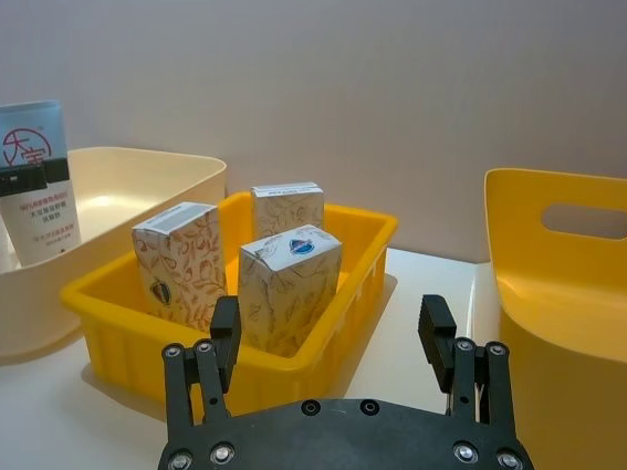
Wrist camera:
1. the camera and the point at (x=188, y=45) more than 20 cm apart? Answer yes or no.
yes
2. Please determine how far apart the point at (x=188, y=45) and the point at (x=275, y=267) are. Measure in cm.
They're about 39.3 cm apart.
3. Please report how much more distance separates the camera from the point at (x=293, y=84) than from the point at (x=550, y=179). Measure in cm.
About 8.3 cm.
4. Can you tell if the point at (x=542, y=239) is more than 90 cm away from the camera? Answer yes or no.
no
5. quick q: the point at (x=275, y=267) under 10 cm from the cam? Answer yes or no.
no
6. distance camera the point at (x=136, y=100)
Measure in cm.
Somewhere near 59.2 cm.
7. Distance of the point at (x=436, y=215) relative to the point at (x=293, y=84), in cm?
Looks like 22.2 cm.
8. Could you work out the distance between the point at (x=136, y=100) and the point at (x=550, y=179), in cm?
Just about 52.2 cm.
